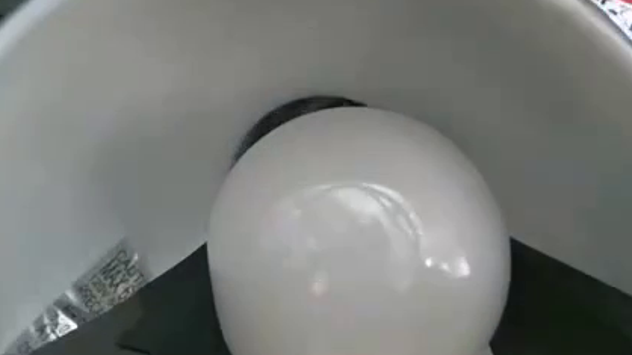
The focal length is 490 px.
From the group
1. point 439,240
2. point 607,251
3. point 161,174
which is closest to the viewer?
point 439,240

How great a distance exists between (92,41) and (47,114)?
0.018m

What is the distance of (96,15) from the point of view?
8.5 cm

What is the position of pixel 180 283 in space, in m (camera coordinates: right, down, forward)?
(-0.022, 0.017, 0.078)

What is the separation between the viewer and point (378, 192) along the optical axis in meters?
0.076

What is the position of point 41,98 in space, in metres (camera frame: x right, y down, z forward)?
(-0.052, -0.015, 0.092)

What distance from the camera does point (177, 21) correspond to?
9.2 cm

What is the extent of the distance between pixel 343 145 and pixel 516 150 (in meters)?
0.043

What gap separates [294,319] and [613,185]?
65 millimetres

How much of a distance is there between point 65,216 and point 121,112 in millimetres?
27

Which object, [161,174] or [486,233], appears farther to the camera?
[161,174]

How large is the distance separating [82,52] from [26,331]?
61mm

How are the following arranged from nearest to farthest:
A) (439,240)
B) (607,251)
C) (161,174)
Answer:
(439,240) < (607,251) < (161,174)

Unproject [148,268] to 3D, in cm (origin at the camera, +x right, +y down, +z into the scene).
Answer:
(-4.3, 2.3, 12.6)

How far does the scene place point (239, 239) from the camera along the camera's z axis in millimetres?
79

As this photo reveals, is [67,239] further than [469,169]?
Yes

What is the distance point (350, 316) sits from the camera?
0.247 feet

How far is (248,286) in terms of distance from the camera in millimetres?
77

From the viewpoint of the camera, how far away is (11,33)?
8.0 centimetres

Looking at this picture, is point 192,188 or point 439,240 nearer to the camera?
point 439,240

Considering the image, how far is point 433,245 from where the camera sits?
7.5 cm

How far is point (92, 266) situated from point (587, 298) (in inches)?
4.07

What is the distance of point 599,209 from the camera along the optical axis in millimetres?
96
